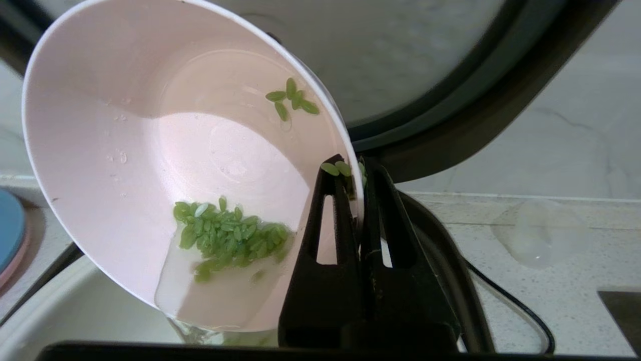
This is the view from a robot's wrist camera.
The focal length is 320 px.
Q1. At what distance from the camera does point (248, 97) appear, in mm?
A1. Around 145 mm.

